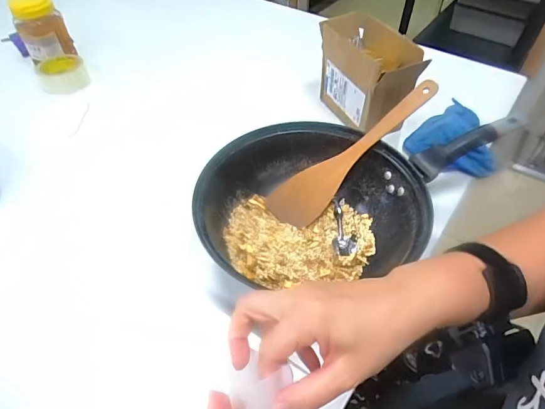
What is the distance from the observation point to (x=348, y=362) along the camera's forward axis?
244mm

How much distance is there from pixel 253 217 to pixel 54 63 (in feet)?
2.28

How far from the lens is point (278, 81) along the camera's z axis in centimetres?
167.9

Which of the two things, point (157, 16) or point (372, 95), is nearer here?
point (372, 95)

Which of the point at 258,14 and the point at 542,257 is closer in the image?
the point at 542,257

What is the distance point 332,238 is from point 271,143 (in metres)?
0.19

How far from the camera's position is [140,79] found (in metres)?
1.73

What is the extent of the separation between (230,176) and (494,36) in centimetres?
181.2

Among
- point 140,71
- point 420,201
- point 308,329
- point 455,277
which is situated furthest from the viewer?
point 140,71

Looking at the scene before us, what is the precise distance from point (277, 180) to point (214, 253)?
0.24 metres

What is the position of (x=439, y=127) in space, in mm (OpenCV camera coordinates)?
(319, -146, 733)

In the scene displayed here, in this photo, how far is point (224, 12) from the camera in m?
1.36

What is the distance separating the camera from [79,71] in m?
0.92

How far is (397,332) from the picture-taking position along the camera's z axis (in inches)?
9.81

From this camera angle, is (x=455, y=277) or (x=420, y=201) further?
(x=420, y=201)

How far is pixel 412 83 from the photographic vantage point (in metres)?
0.68

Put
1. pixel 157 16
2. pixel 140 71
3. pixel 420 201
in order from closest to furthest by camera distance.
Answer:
pixel 420 201
pixel 157 16
pixel 140 71

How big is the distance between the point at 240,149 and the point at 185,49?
115.5 centimetres

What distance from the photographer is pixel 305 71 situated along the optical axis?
158.2 centimetres

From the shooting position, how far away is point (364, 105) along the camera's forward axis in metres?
0.70

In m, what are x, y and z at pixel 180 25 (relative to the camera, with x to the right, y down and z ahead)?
(-0.355, -0.689, 1.481)

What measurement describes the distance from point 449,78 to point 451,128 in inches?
16.45

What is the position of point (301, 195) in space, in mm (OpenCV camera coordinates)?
(48, -15, 637)
